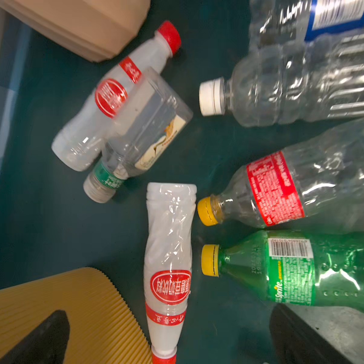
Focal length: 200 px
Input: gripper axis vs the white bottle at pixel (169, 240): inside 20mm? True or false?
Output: false
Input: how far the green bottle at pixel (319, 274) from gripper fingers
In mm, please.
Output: approximately 141mm
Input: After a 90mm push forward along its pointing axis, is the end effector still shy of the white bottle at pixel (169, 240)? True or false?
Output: true
